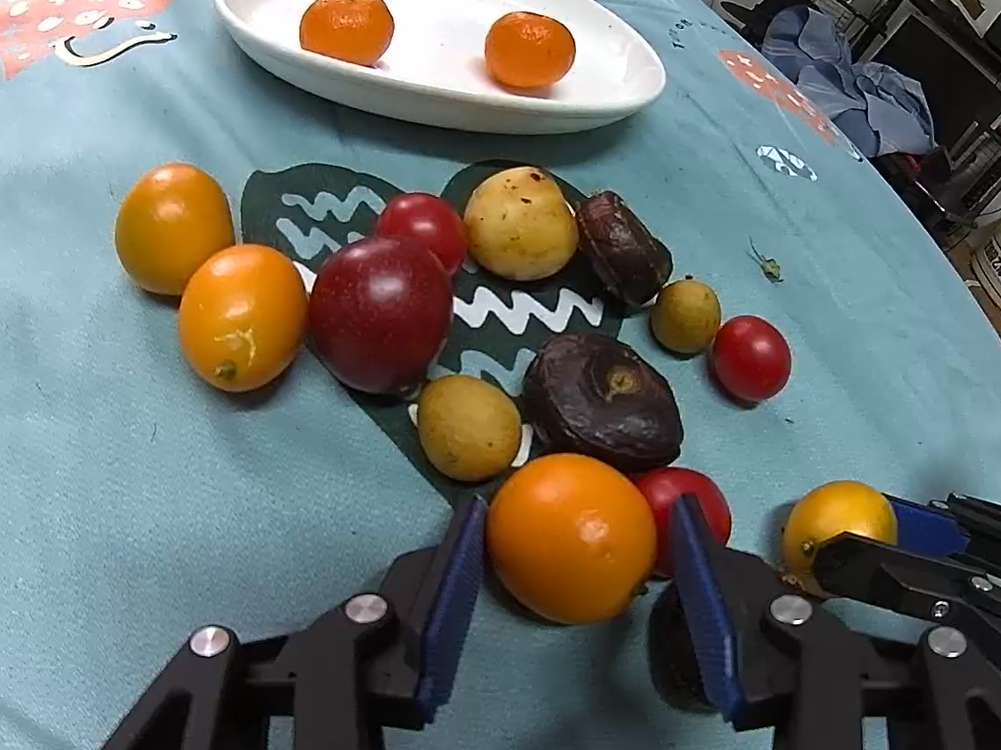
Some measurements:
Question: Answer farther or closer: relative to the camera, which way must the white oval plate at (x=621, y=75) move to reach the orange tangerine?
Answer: closer

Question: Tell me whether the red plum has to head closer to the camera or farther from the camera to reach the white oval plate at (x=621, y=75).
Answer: farther

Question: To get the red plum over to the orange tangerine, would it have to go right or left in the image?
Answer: right

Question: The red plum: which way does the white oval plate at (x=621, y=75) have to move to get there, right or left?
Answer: left

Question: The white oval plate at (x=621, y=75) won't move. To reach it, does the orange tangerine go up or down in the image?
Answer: up

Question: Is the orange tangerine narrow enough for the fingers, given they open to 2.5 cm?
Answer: no

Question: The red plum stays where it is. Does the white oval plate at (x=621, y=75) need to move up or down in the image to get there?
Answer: down

